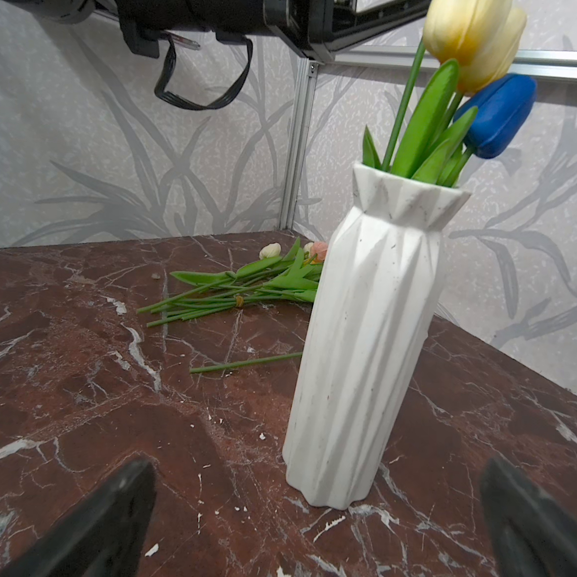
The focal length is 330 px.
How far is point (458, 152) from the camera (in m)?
0.20
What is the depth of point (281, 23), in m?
0.17
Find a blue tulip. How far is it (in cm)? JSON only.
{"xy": [505, 100], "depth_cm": 17.9}
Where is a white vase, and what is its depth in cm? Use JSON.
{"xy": [380, 283], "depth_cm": 19.3}
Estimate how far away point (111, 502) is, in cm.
7.6
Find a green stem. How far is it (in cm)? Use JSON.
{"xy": [228, 365], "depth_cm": 38.4}
